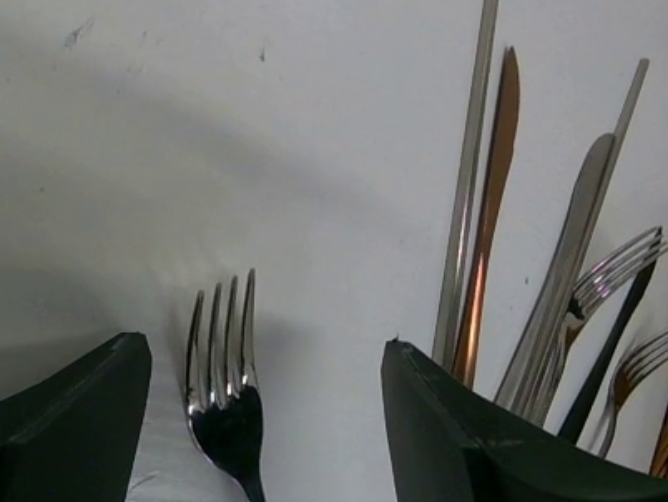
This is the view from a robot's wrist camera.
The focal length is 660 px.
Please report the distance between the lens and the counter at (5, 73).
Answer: Roughly 12.5 centimeters.
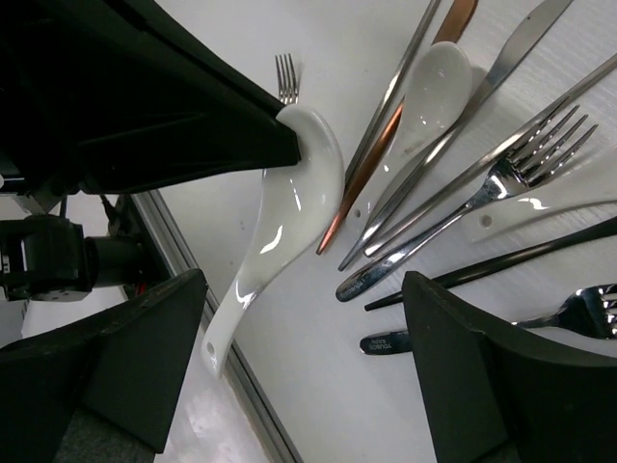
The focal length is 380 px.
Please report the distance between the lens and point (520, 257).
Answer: Roughly 20.8 centimeters.
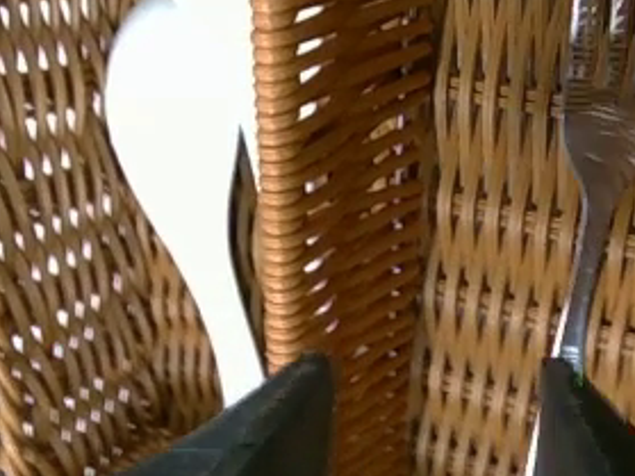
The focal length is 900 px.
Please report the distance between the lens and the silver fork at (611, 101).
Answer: Roughly 16.5 centimeters.
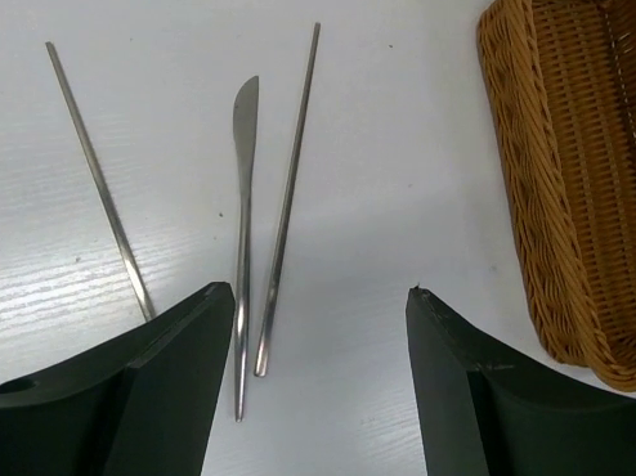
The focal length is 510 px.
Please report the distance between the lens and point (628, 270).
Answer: Roughly 38.1 centimeters.
